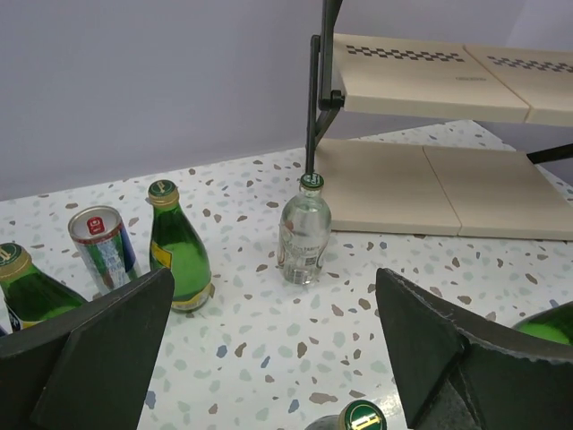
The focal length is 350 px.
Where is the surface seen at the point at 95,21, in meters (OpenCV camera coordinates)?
(-0.282, -0.280, 0.494)

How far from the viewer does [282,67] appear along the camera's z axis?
651 mm

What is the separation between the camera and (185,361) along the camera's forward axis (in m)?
0.40

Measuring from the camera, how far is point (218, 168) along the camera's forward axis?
672 mm

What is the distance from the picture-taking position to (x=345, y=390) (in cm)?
39.3

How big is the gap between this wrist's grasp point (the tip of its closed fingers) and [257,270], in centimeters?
36.4

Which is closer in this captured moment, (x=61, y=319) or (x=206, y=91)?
(x=61, y=319)

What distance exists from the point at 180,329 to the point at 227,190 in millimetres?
274

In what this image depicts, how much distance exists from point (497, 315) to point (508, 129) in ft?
1.89

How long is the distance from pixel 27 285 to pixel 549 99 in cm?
61.5

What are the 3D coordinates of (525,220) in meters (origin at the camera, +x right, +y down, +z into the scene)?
(0.398, 0.005, 0.589)

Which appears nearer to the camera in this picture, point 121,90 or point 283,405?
point 283,405

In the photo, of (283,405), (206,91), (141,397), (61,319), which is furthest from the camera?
(206,91)

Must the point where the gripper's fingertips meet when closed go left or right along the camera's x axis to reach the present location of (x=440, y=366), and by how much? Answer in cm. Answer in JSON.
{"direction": "right", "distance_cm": 4.5}

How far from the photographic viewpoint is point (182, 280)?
0.40 metres

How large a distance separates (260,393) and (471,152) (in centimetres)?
63.8

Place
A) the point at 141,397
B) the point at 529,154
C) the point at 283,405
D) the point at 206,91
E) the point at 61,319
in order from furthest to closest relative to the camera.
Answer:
the point at 529,154, the point at 206,91, the point at 283,405, the point at 141,397, the point at 61,319

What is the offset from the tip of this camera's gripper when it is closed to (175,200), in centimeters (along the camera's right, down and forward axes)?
(-10.8, -4.2, 19.9)

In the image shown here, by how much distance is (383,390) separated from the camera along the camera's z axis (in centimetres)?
39.6

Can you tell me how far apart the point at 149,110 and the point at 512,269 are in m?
0.65

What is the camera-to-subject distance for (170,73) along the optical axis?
1.897 ft

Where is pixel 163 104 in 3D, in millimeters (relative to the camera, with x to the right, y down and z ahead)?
(-225, -198, 606)

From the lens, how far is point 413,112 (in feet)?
1.40

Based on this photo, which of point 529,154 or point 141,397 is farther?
point 529,154

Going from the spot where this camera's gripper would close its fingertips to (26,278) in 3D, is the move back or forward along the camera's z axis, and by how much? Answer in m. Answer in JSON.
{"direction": "forward", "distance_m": 0.133}

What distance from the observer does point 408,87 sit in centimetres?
44.6

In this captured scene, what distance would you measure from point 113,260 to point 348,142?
50.9cm
